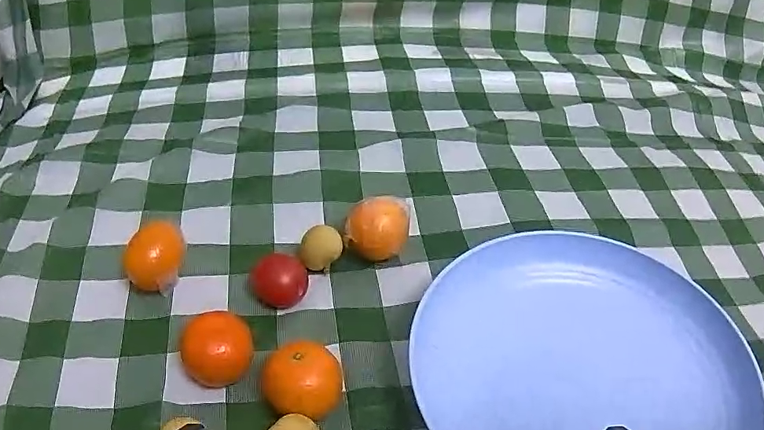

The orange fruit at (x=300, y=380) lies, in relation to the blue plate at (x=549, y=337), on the left side of it in the image.
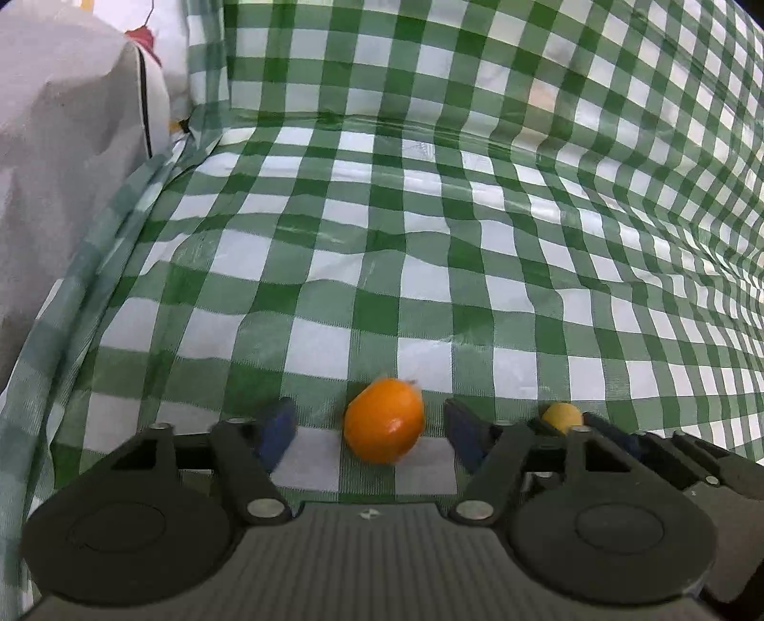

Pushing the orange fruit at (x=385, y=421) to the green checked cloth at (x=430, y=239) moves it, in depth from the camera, farther
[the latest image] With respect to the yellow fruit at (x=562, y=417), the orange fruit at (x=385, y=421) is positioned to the left in the frame.
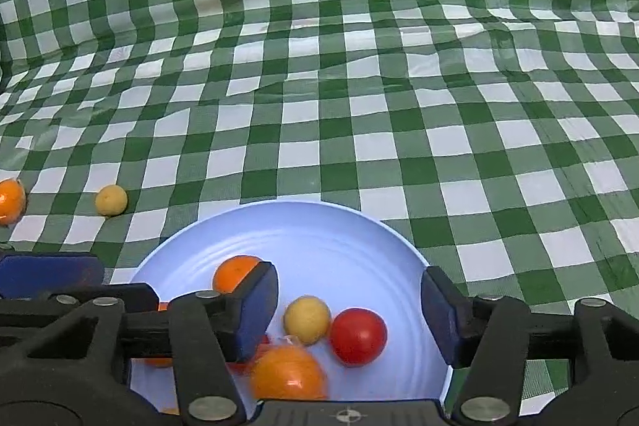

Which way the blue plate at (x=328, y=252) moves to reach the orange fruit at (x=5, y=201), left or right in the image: left.
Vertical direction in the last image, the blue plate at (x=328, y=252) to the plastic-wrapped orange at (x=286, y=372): down.
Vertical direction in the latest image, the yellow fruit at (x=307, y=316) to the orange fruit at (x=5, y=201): up.
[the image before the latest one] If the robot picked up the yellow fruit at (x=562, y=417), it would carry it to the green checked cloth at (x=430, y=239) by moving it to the left in the frame.
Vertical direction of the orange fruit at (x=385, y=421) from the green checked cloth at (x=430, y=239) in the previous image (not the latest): down
